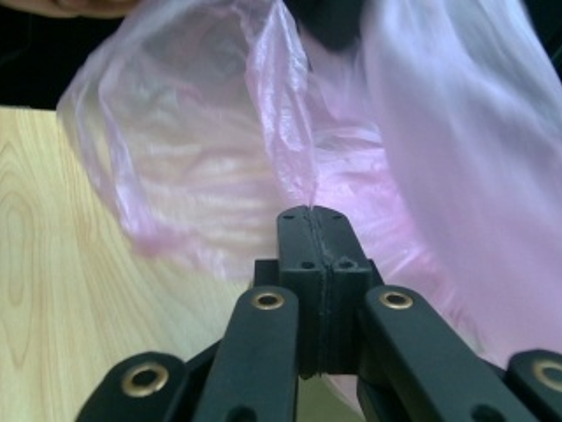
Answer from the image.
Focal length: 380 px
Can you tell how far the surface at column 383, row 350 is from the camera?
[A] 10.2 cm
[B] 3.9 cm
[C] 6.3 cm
[C]
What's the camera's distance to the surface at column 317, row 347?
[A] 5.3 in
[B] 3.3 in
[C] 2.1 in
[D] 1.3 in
[B]
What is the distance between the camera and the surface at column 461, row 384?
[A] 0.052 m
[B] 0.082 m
[A]
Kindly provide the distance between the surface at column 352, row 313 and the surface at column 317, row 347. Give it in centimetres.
1.1 cm
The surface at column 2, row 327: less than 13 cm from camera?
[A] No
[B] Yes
[A]
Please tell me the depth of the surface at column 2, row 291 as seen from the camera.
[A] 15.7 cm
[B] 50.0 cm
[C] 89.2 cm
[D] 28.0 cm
[D]
